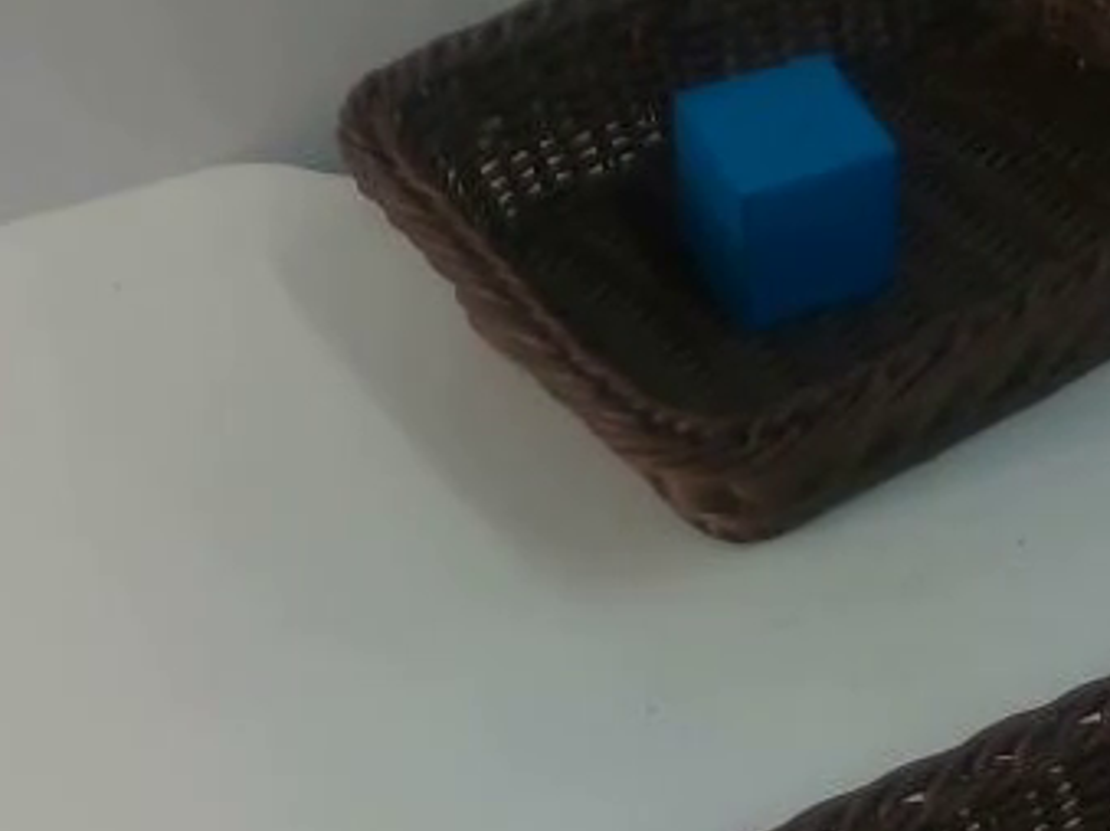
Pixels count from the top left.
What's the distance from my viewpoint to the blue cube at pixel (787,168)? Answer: Approx. 22.1 in
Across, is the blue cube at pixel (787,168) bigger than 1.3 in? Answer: Yes
